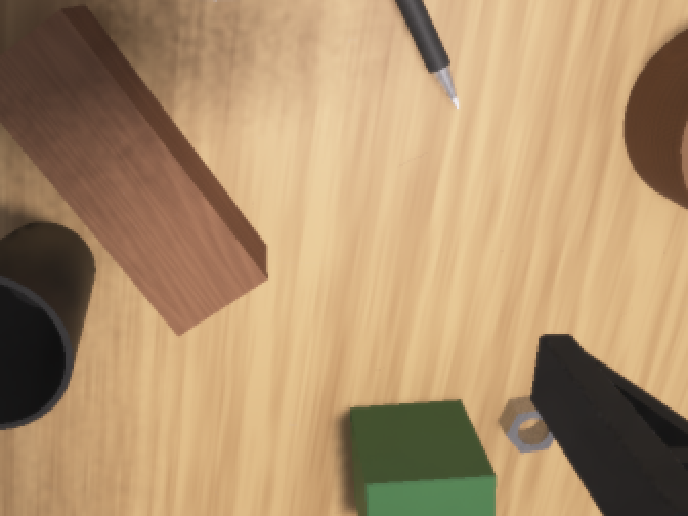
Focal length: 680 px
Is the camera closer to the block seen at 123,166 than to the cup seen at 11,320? yes
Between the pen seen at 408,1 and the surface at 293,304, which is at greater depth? the surface at 293,304
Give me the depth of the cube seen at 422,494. about 34.2 cm
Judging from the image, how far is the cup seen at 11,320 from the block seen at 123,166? about 10.9 cm
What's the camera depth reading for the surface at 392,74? about 32.1 cm
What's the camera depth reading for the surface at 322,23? about 30.8 cm
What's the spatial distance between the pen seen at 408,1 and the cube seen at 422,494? about 22.9 cm
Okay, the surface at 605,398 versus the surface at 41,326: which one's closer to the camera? the surface at 605,398
